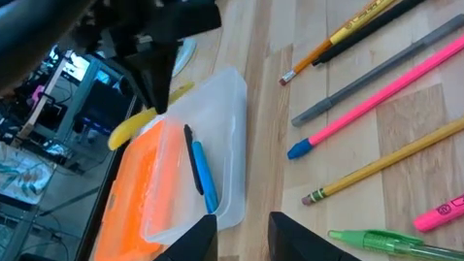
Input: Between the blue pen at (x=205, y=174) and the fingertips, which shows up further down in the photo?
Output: The fingertips are further down in the photo.
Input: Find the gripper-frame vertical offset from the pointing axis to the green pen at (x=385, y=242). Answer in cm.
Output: The gripper should go 5.3 cm down.
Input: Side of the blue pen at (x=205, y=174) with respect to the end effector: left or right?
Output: Going by the photo, left.
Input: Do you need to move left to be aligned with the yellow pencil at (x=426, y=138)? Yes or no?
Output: No
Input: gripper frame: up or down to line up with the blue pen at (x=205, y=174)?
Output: Shift down.
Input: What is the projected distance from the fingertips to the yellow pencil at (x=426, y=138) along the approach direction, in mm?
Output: I'd say 111 mm.
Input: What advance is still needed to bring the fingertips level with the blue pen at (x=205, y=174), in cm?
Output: 24.9 cm along the approach axis.
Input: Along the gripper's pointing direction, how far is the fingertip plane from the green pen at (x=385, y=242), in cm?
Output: I'd say 7.6 cm.
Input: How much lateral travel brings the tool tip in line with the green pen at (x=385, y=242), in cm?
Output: About 9.7 cm to the right, I think.
